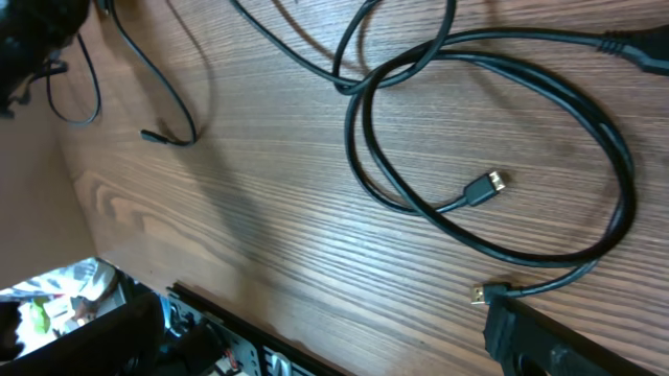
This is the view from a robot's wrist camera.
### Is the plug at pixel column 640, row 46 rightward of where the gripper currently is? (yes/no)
yes

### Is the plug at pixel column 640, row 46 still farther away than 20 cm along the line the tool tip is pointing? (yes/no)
no

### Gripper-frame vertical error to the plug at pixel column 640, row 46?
up by 6.6 cm

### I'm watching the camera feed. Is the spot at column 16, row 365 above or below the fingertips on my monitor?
below

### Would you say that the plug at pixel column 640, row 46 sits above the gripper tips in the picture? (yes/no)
yes

